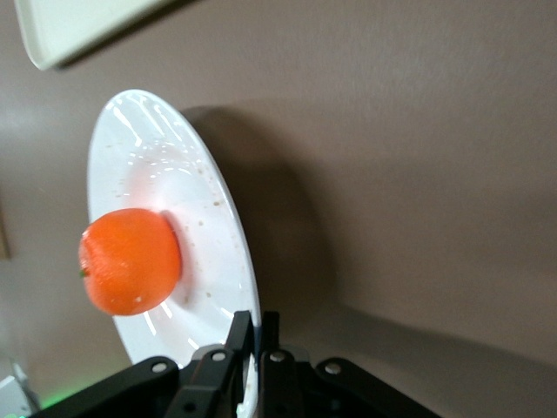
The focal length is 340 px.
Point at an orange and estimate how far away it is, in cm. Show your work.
Pixel: (130, 260)
Endpoints: (118, 210), (142, 311)
Size in the image = √((142 − 118)² + (311 − 210)²) = 104 px
Actual size ≈ 7.1 cm
Distance = focal length × actual size / size in the image = 340 × 7.1 / 104 = 23.2 cm
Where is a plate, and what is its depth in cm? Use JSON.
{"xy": [151, 163], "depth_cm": 23.2}
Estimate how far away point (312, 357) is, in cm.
20.2
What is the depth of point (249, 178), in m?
0.206
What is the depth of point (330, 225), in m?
0.177
